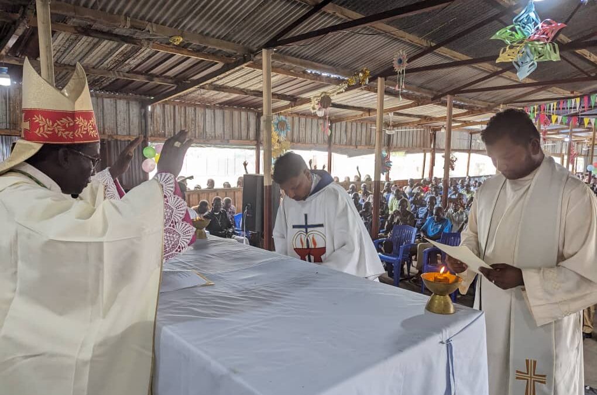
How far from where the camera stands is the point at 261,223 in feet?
23.4

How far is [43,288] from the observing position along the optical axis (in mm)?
1291

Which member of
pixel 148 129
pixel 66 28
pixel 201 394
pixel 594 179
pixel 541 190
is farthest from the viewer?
pixel 594 179

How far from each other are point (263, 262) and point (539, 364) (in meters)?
1.65

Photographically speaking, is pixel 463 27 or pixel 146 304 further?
pixel 463 27

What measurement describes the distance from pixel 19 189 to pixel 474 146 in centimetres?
2719

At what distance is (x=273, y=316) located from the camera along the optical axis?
140 cm

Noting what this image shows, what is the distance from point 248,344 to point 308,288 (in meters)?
0.60

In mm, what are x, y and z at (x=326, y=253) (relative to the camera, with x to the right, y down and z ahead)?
(210, 420, 2807)

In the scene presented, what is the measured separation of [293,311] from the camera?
4.77 feet

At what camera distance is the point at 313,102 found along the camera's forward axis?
927 cm

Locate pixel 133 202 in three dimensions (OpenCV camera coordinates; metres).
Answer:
(-0.57, 0.02, 1.29)

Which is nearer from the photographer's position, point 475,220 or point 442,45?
point 475,220

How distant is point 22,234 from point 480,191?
2517mm

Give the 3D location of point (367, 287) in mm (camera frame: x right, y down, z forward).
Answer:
(322, 423, 1742)

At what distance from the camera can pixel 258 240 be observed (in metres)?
7.34

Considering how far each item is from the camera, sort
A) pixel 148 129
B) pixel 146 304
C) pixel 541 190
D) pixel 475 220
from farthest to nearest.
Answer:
pixel 148 129, pixel 475 220, pixel 541 190, pixel 146 304

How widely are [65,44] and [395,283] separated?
6.91m

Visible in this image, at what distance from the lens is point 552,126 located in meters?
21.3

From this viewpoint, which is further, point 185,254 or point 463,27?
point 463,27

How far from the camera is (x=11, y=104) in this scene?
8.98m

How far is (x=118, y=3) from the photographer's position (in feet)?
16.1

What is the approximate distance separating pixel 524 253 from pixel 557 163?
22.3 inches
